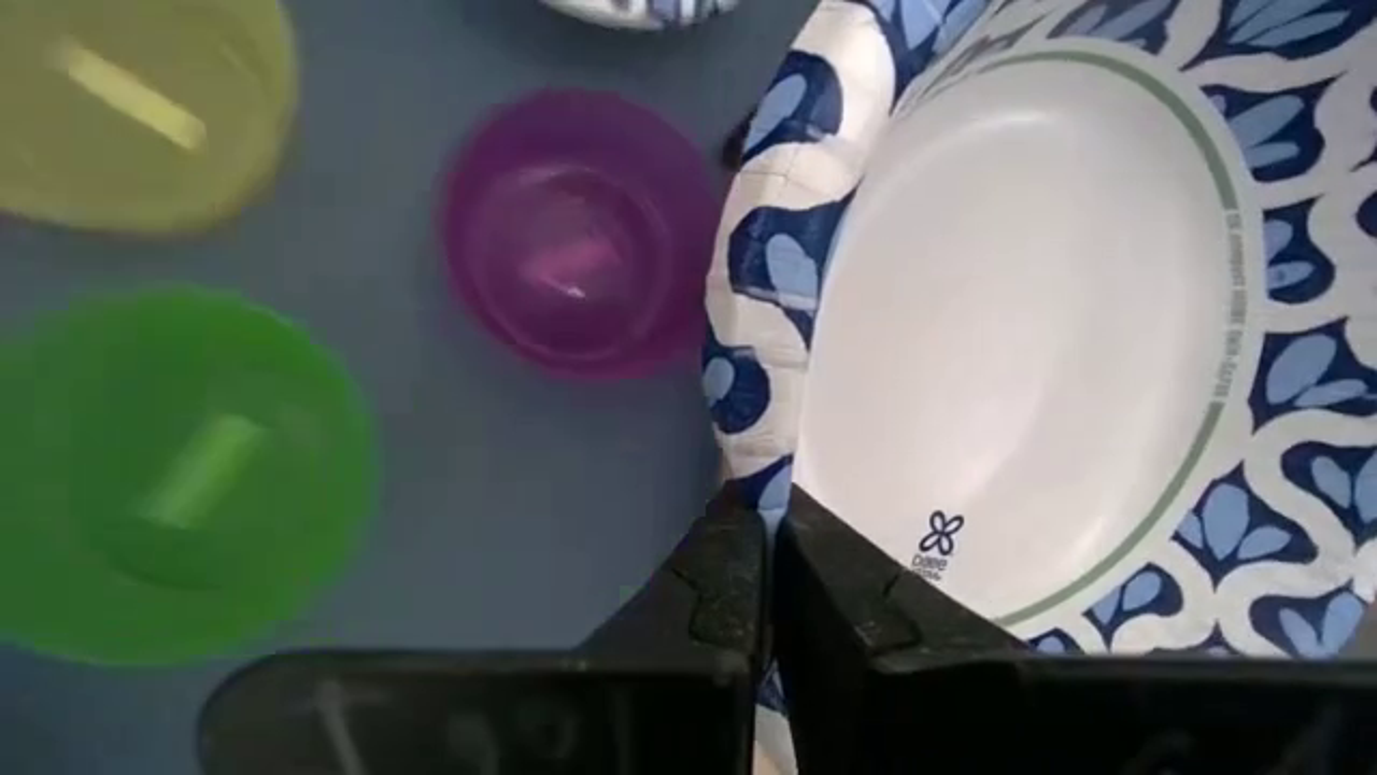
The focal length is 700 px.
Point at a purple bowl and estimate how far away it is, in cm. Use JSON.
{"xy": [581, 196], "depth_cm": 31.0}
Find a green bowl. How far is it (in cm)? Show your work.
Position in the image: (188, 472)
Edges: (188, 291), (188, 657)
Apparent span = 657 - 291 = 366 px
True span ~ 12.1 cm
Distance from the camera = focal length * true span / apparent span = 700 * 12.1 / 366 = 23.1 cm
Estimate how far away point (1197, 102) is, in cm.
15.3
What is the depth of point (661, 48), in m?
0.343
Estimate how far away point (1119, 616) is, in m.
0.172
